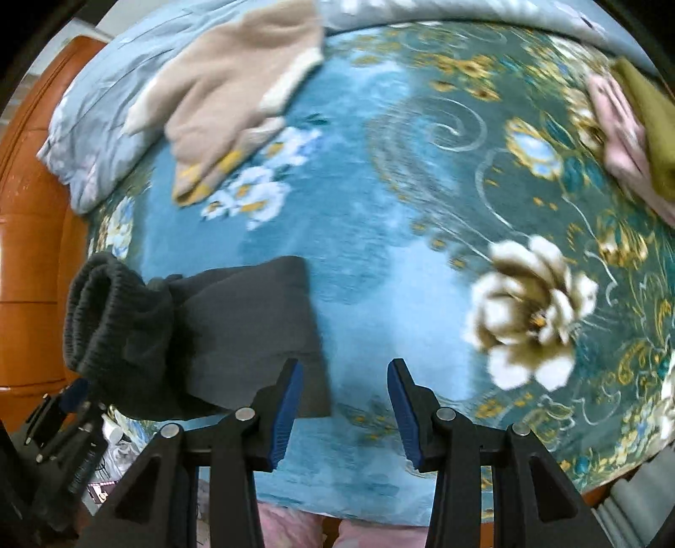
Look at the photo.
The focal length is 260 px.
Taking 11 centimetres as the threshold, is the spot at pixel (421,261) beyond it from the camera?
Yes.
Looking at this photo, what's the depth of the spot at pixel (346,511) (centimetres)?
26.3 centimetres.
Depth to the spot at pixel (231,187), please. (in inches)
13.6 inches.
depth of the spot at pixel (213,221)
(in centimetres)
35.5 centimetres.
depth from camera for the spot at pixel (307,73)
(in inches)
11.2 inches.
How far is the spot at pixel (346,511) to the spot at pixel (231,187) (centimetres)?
49.5 centimetres.
